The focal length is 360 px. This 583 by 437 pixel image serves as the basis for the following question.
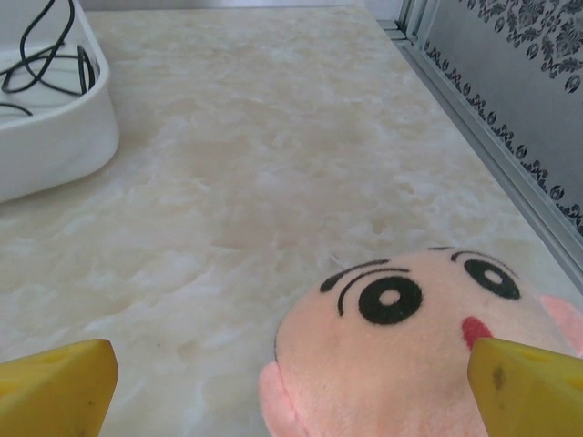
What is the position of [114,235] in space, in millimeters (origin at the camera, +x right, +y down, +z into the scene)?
(-118, 9, 238)

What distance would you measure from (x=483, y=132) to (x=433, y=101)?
0.222ft

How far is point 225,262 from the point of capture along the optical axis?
230 millimetres

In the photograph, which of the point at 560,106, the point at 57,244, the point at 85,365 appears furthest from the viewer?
the point at 560,106

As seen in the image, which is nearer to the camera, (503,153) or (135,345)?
(135,345)

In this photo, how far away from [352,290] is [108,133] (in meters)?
0.22

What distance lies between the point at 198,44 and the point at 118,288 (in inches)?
12.15

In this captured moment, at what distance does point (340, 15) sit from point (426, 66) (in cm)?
13.6

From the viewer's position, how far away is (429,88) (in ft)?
1.33

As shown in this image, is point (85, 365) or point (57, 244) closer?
point (85, 365)

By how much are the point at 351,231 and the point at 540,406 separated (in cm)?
18.4

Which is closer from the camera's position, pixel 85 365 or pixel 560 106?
pixel 85 365

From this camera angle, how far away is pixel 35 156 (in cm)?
22.4

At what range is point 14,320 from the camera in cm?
19.8

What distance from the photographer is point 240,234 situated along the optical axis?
24.4 cm

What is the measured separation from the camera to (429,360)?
10.7cm

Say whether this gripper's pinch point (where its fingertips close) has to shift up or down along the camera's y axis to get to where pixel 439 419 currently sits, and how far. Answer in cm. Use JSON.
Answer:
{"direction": "down", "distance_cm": 2.0}

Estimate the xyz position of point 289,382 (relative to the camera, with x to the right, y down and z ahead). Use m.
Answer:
(-0.001, 0.056, 0.126)

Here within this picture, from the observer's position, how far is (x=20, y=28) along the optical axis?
35.6 cm

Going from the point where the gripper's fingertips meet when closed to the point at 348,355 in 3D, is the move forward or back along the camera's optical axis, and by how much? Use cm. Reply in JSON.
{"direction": "forward", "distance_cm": 2.3}

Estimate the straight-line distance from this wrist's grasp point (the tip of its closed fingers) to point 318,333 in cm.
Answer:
3.3

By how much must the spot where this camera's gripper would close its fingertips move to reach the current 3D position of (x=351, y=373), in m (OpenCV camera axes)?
(0.018, 0.013, 0.020)

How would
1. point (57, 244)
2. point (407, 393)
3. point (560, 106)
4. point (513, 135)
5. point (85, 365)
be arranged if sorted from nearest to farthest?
point (85, 365)
point (407, 393)
point (57, 244)
point (560, 106)
point (513, 135)

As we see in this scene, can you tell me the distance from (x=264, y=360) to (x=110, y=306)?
95 millimetres

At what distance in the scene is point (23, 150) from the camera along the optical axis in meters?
0.22

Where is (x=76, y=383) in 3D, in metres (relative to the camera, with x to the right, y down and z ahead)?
(-0.047, 0.035, 0.077)

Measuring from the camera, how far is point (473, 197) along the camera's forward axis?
0.28 m
